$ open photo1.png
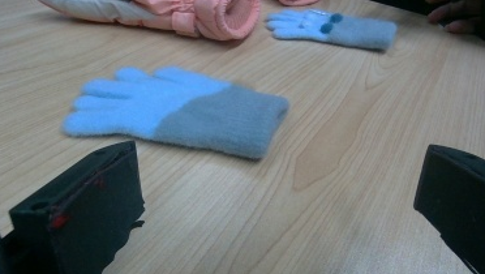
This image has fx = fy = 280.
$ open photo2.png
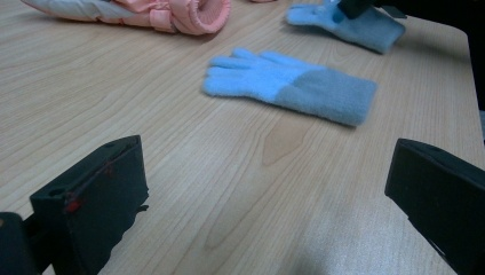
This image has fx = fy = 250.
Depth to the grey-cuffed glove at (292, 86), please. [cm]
About 19.1 centimeters
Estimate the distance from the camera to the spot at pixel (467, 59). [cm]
About 28.1 centimeters
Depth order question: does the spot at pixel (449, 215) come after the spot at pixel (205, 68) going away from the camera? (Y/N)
N
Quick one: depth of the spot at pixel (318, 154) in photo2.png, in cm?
About 16.3 centimeters
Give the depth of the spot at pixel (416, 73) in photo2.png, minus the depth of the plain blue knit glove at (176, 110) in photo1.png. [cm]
6.7 centimeters
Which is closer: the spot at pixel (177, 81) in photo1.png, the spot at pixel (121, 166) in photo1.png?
The spot at pixel (121, 166) in photo1.png
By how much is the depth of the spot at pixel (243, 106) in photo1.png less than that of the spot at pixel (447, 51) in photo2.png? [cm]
10.8 centimeters
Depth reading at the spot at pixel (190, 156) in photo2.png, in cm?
About 15.3 centimeters
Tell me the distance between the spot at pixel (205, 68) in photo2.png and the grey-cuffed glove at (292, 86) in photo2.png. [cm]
About 8.2 centimeters
